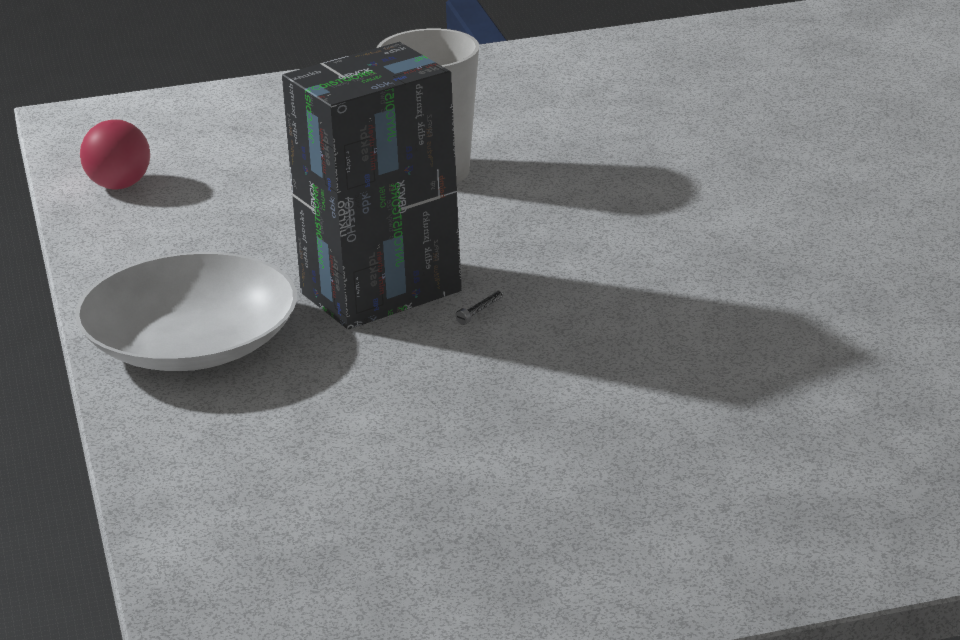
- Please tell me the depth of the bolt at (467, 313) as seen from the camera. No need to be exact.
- approx. 1.7 m
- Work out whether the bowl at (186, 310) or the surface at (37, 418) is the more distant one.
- the surface at (37, 418)
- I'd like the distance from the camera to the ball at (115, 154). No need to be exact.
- approx. 1.8 m
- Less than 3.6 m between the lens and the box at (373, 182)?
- yep
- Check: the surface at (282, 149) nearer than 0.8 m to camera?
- nope
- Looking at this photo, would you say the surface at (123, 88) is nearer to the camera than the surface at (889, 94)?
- nope
